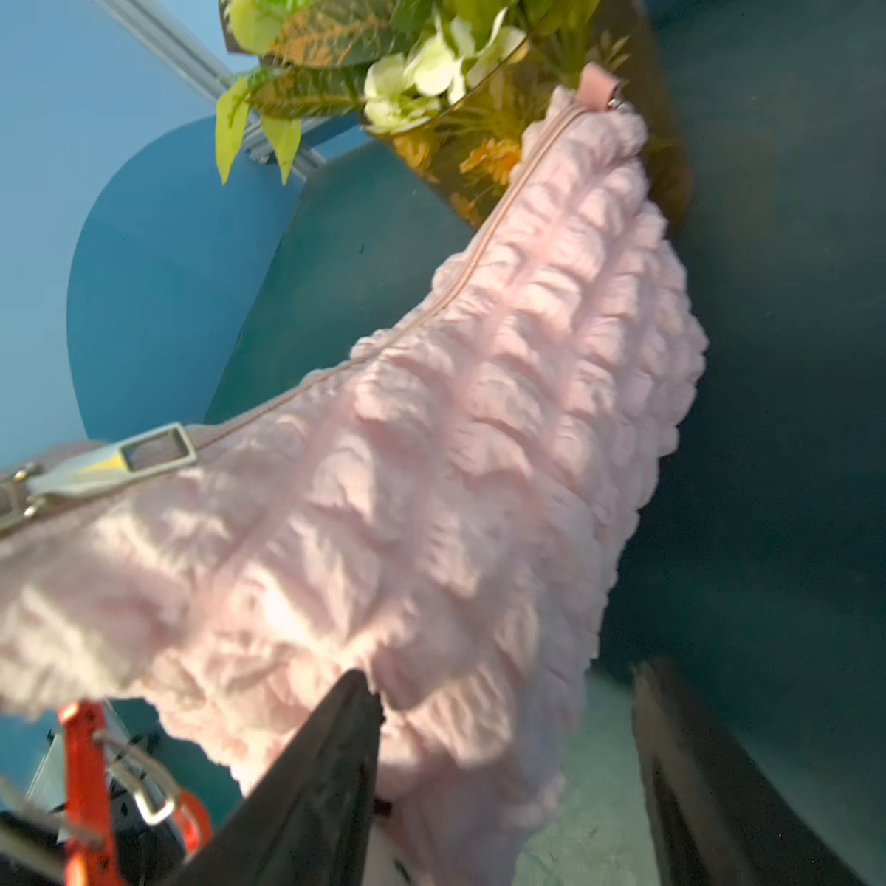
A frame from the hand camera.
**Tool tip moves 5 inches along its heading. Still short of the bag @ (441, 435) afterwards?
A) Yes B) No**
B

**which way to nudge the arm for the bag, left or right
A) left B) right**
A

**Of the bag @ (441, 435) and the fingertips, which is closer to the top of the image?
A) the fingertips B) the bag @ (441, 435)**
B

